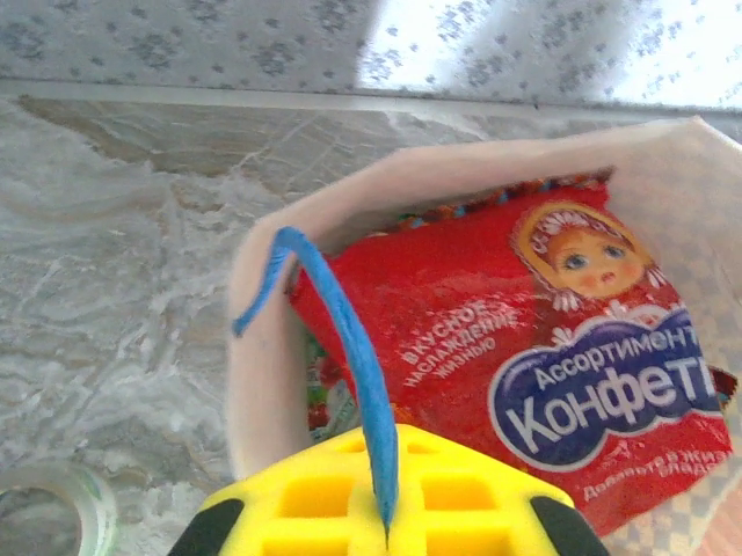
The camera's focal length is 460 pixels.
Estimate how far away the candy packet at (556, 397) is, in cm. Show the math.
Real size ~ 18.9 cm
Endpoints: (471, 202), (614, 529)
Size in pixels = sqrt((614 - 471)**2 + (529 - 202)**2) = 357 px
Depth = focal length * real size / size in pixels = 460 * 18.9 / 357 = 24.4 cm
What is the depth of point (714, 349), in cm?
27.0
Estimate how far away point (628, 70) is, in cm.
52.5
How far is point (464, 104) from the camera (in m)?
0.542
